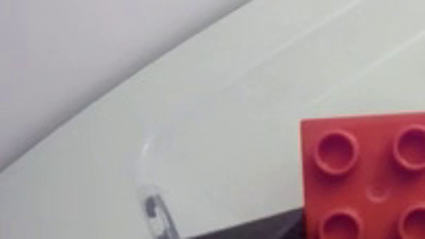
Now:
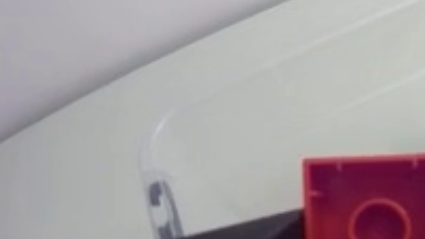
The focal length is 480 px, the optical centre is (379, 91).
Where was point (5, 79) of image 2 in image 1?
out of view
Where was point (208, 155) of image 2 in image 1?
[193, 163]
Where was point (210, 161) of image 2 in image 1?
[195, 168]
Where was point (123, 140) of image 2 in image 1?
[111, 155]
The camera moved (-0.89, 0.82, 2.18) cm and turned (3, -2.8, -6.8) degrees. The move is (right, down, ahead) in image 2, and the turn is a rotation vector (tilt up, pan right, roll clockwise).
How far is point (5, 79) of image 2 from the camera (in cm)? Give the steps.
Match in image 1: out of view, so can't triangulate
Estimated depth: about 41.4 cm
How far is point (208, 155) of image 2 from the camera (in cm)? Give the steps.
Match in image 1: (193, 163)
Lens distortion: too large to triangulate
Estimated depth: about 21.0 cm
